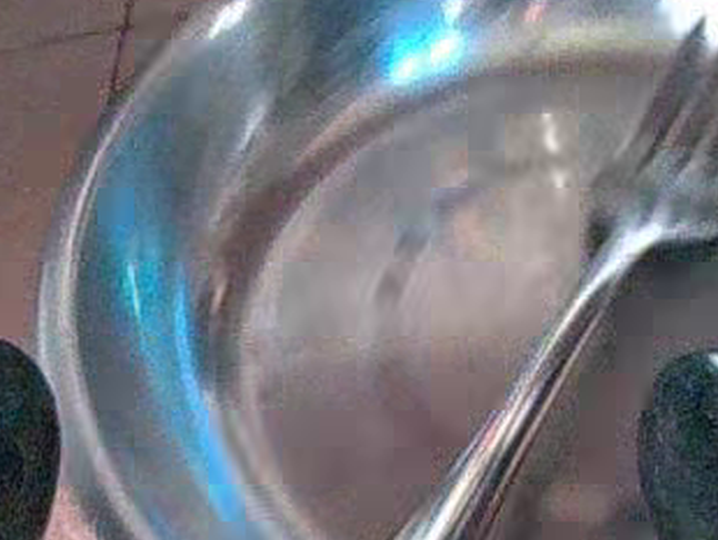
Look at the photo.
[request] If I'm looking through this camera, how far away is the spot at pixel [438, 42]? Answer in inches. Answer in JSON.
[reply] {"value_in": 7}
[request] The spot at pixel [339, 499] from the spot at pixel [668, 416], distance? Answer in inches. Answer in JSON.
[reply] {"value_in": 2}
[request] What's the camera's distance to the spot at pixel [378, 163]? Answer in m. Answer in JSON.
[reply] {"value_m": 0.18}
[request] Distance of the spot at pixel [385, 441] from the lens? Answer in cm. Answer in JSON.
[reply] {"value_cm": 14}
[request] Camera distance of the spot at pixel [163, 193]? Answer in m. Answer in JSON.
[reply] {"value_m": 0.16}
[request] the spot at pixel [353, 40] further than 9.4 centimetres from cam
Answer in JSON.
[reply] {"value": true}
